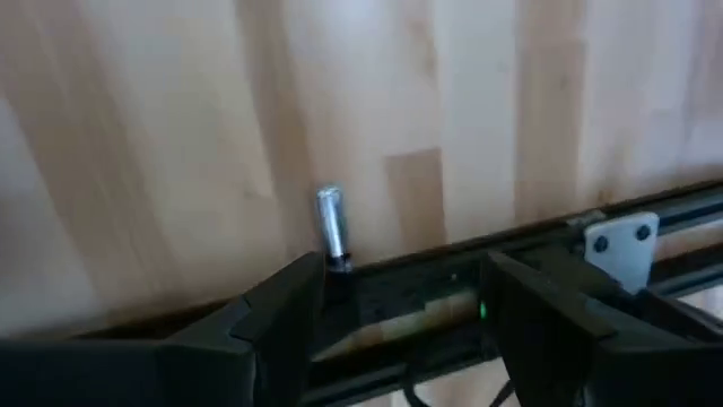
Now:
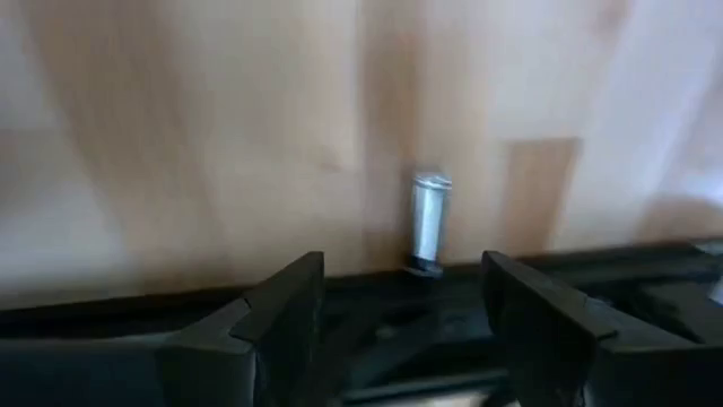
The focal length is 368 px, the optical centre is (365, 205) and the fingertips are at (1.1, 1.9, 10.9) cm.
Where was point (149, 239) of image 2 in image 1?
[116, 278]
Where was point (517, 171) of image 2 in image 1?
[399, 177]
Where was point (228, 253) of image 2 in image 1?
[181, 281]
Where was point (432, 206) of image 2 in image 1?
[334, 212]
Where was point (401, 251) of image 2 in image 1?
[322, 256]
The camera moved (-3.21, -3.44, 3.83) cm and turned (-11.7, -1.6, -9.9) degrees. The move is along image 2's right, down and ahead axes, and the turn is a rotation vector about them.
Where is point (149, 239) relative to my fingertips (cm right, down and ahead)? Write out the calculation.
Same point in image 1: (116, 278)
Lens distortion: small
With the camera's turn undone = (116, 278) rotated by (11.7, 1.6, 9.9) degrees = (130, 160)
Disparity in y = 160 - 239 = -79 px
Pixels from centre = 160 - 205 = -45 px
Depth = (focal length × move down - pixels from centre × move ahead) / disparity = (368 × (-3.44) - (-45) × 3.83) / (-79) = (-1265.92 - (-172.35)) / (-79) = -1093.57 / (-79) = 13.8 cm
Right of the camera = (x - centre x) × depth / focal length = (149 - 365) × 13.8 / 368 = -8.1 cm
Down from the camera = (y - centre y) × depth / focal length = (239 - 205) × 13.8 / 368 = 1.3 cm
Offset = (right, down, depth) - fingertips = (-8.1, 1.3, 13.8) - (1.1, 1.9, 10.9) = (-9.2, -0.6, 2.9) cm
Is that point where the fingertips would close? no
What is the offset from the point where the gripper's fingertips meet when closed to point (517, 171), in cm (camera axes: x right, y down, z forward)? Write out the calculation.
Same point in image 1: (399, 177)
Lens distortion: small
With the camera's turn undone = (399, 177) rotated by (11.7, 1.6, 9.9) degrees = (422, 107)
Disparity in x = 422 - 517 = -95 px
Pixels from centre = 422 - 365 = 57 px
Depth = (focal length × move right - pixels from centre × move ahead) / disparity = (368 × (-3.21) - 57 × 3.83) / (-95) = (-1181.28 - 218.31) / (-95) = -1399.59 / (-95) = 14.7 cm
Right of the camera = (x - centre x) × depth / focal length = (517 - 365) × 14.7 / 368 = 6.1 cm
Down from the camera = (y - centre y) × depth / focal length = (171 - 205) × 14.7 / 368 = -1.4 cm
Offset = (right, down, depth) - fingertips = (6.1, -1.4, 14.7) - (1.1, 1.9, 10.9) = (5.0, -3.3, 3.8) cm
Is that point where the fingertips would close? no
